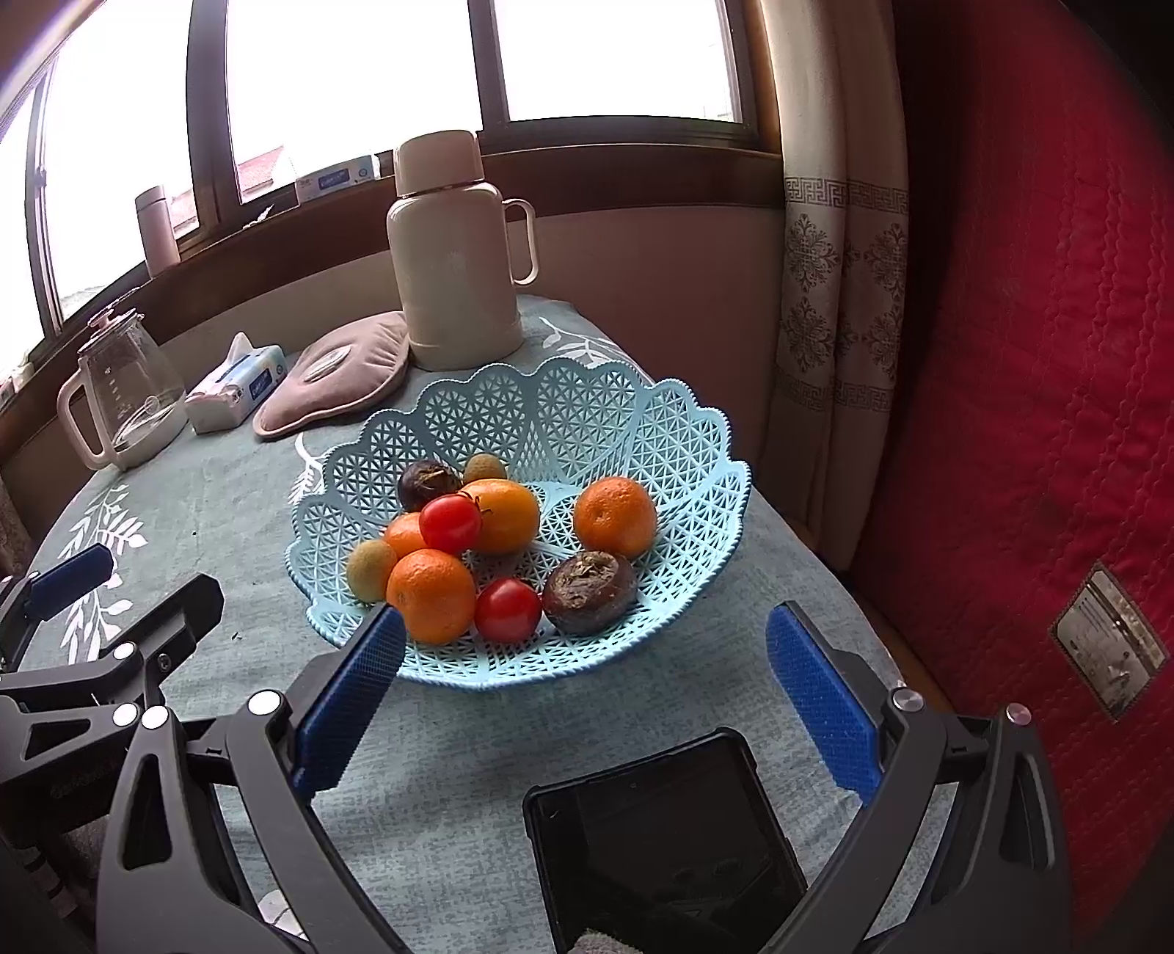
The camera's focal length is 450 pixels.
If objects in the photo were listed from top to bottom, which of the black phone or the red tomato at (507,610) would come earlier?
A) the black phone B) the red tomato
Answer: B) the red tomato
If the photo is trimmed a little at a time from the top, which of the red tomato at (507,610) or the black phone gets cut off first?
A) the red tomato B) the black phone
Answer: A) the red tomato
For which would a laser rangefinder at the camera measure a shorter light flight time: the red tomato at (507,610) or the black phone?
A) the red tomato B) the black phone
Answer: B) the black phone
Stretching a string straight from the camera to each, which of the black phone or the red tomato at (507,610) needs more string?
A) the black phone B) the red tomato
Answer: B) the red tomato
